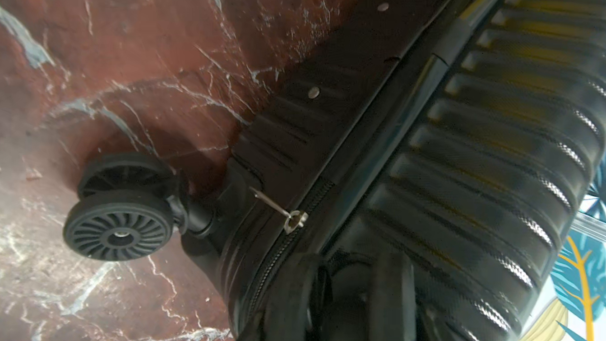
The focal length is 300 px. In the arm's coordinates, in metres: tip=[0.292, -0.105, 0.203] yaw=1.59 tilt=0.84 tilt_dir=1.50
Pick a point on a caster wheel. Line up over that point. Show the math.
Caster wheel: at (119, 171)
Spot straight below the gripper: (135, 127)
Gap right in the image ≈ -0.020 m
Gap up in the image ≈ -0.014 m
Image right, in the arm's axes = (cos(yaw), sin(yaw)) = (cos(1.59), sin(1.59)) = (-0.019, 1.000)
Image up, in the arm's axes = (-sin(yaw), cos(yaw)) = (-1.000, -0.019)
Move = gap right × image right + gap up × image up = -0.020 × (-0.019, 1.000) + (-0.014) × (-1.000, -0.019) = (0.014, -0.020) m
New position = tip + move = (0.292, -0.105) + (0.014, -0.020) = (0.306, -0.125) m
Length of the move = √(0.014² + (-0.020)²) = 0.024 m
Already lined up (within 0.02 m)? 0.024 ≥ 0.02, so no
